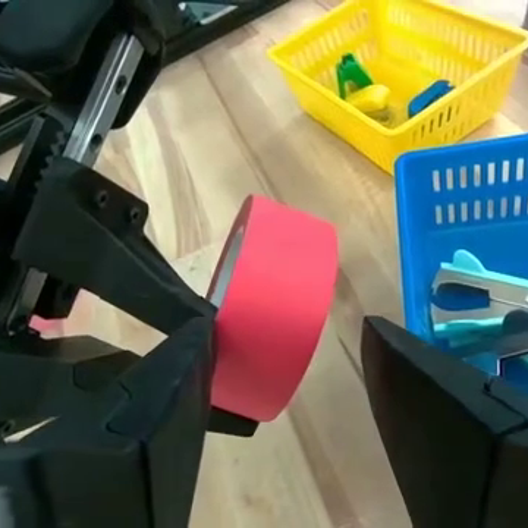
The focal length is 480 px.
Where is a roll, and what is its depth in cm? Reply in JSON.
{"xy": [276, 310], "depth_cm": 10.9}
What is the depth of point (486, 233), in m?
0.279
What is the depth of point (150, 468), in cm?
6.2
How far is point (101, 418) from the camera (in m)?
0.063
